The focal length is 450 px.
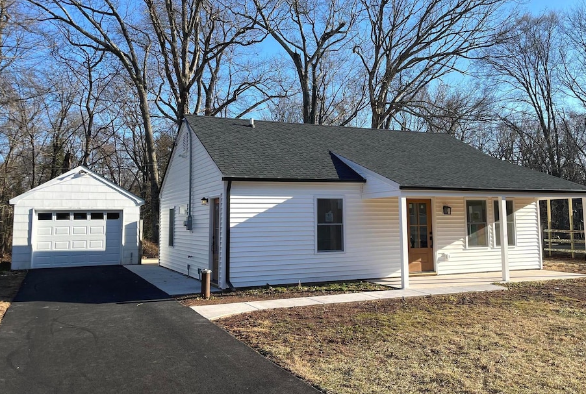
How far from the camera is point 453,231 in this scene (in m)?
12.9

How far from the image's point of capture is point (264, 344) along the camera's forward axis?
5895 mm

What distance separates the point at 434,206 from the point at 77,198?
12.9 m

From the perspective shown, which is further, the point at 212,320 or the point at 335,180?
the point at 335,180

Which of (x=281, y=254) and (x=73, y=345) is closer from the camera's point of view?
(x=73, y=345)

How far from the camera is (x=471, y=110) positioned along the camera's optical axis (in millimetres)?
25432

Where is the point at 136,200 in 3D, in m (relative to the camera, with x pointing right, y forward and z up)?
(-6.31, 17.99, -0.16)

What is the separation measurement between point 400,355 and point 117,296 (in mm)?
6983

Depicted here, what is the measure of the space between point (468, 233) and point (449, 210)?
0.99 metres

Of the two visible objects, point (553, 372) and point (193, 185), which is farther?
point (193, 185)

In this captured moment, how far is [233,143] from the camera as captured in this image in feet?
40.8

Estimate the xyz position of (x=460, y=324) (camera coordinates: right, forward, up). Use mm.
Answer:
(2639, 7046, -2008)

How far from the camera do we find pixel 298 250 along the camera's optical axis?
1128cm

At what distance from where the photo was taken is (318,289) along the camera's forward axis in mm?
10541

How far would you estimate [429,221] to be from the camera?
12.8 metres

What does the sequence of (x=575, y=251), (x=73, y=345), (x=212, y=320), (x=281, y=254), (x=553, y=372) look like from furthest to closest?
(x=575, y=251) > (x=281, y=254) > (x=212, y=320) > (x=73, y=345) > (x=553, y=372)

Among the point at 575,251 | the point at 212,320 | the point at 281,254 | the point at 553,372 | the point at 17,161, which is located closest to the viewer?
the point at 553,372

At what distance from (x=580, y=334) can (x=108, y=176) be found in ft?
106

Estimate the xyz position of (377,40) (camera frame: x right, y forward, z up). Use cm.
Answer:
(506, 2663, 934)

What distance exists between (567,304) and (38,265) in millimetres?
16625

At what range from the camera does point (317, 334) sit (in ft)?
21.2

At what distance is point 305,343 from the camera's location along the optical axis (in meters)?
5.99

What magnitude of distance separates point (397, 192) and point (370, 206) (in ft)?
6.00
